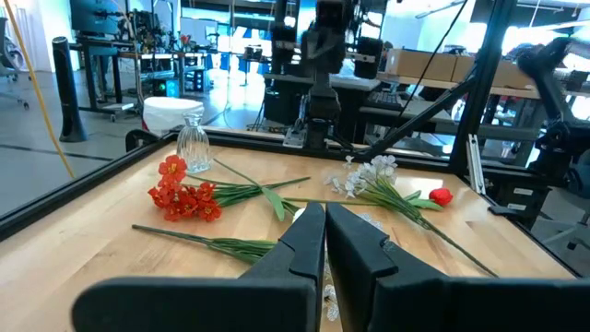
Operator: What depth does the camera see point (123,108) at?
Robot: about 399.1 cm
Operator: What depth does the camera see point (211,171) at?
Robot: about 60.5 cm
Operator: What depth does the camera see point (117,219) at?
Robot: about 41.2 cm
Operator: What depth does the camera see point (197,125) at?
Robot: about 57.7 cm
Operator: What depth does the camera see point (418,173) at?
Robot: about 72.6 cm
